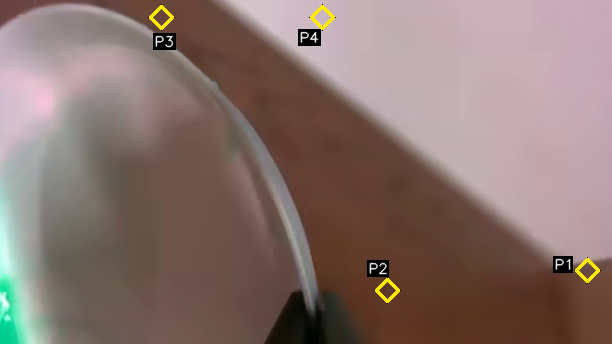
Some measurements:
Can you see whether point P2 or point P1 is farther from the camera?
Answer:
Point P1.
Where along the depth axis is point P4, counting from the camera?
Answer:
46.3 centimeters.
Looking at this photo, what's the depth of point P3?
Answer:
41.5 centimeters.
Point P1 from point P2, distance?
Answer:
61.8 centimeters.
